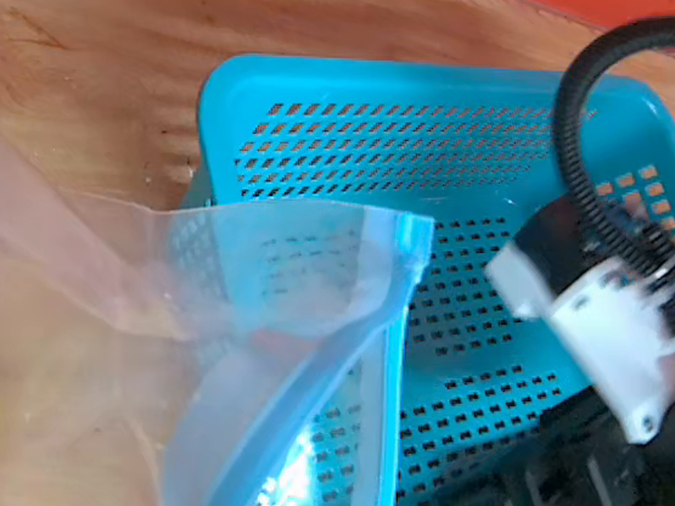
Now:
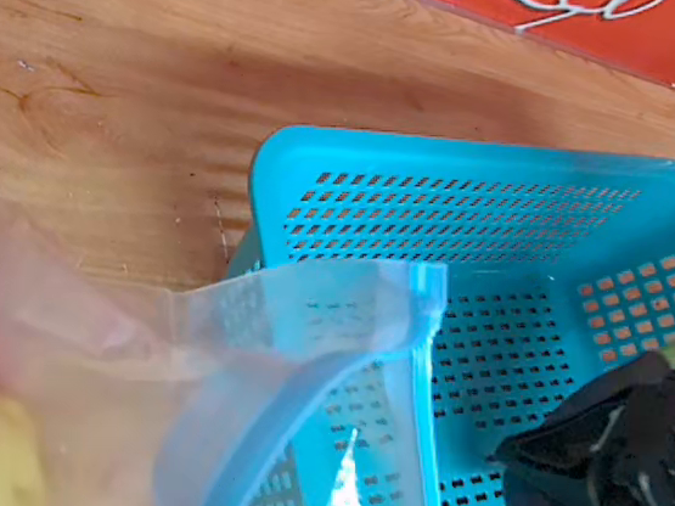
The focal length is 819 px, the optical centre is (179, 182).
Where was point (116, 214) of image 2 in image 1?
[83, 173]
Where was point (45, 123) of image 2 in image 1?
[9, 77]
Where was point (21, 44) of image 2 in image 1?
out of view
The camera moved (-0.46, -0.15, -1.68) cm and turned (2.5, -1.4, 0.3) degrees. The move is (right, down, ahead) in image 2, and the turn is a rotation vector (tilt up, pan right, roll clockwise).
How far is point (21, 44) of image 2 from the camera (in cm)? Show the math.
In image 1: out of view, so can't triangulate
Depth ≈ 44.5 cm
